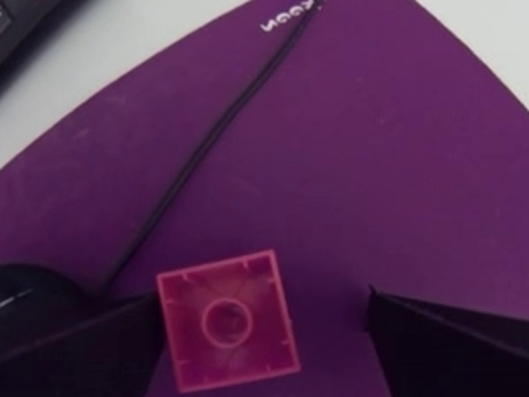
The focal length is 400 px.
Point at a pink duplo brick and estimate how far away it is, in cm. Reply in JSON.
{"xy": [227, 324], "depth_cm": 10.0}
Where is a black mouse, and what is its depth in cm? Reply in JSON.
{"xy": [11, 294], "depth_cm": 9.9}
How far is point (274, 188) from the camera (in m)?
0.129
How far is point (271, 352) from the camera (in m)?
0.098
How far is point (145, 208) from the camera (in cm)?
13.0
